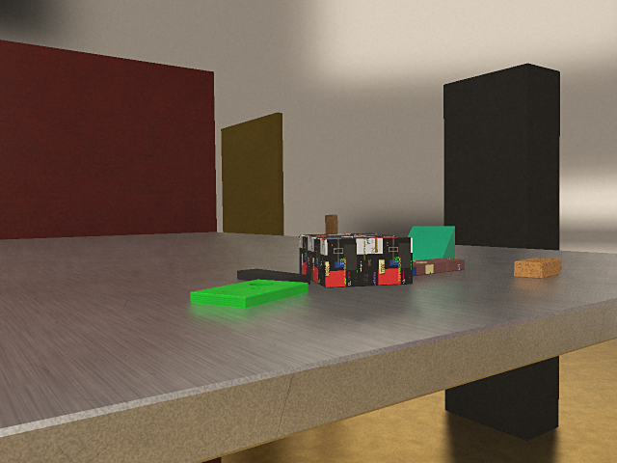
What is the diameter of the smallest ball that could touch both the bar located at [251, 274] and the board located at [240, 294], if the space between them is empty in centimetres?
2.0 centimeters
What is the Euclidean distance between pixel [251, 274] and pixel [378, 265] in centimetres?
12.7 centimeters
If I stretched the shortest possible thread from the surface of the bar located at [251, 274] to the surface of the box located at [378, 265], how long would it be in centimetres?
0.7 centimeters
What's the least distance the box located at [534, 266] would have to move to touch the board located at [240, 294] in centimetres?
22.0 centimeters
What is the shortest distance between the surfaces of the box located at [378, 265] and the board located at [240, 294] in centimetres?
2.7 centimeters
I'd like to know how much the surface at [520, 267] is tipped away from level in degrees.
89°
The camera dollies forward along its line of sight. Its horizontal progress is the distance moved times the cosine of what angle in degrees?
2°
